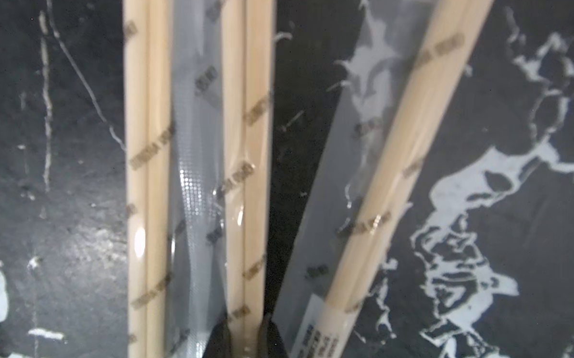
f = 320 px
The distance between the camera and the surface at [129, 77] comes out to 6.2cm.
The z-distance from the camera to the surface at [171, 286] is 7.9cm.
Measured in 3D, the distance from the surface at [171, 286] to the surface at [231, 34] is 5.7cm.
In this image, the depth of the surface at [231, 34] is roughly 6.1cm.
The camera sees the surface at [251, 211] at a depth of 7.4cm.
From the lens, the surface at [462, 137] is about 7.7cm away.
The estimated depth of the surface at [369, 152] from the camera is 7.5cm.
